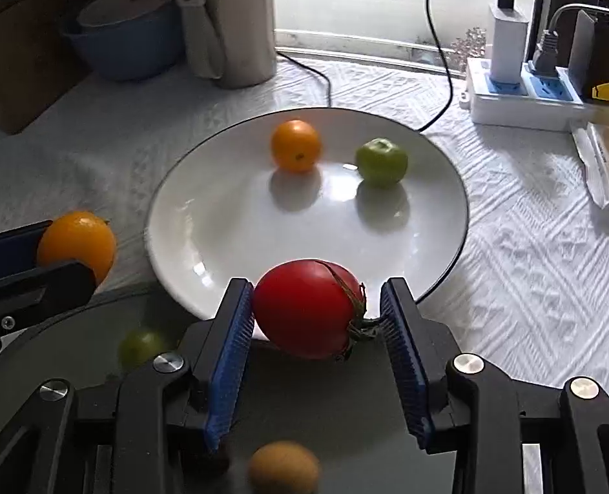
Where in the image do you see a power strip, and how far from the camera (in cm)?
[529, 98], 25.4 cm

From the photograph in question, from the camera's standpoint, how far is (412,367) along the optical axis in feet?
0.272

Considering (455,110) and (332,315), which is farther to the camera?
(455,110)

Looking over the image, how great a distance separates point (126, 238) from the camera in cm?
24.7

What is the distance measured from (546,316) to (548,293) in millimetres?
15

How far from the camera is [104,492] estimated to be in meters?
0.145

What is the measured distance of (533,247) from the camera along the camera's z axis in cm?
20.4

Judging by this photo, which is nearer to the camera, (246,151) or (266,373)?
(266,373)

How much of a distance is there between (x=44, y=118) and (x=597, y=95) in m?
0.532

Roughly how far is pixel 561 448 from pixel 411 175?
195 millimetres

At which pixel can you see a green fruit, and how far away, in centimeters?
(381, 162), 22.2 centimeters

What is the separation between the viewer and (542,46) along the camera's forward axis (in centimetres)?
25.4

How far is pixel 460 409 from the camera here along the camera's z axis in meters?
0.073

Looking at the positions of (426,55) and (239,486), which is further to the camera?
(426,55)

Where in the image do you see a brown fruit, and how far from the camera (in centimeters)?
[283, 470], 13.3 centimeters

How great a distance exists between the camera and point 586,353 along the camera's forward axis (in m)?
0.160

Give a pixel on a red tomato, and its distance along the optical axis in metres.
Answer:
[307, 307], 0.106 metres

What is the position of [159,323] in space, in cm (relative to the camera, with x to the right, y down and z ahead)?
(-7.8, 4.3, 20.4)

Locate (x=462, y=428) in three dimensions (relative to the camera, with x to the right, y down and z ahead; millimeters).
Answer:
(31, 37, 69)

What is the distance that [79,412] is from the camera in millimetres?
69

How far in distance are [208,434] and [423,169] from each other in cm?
19.9
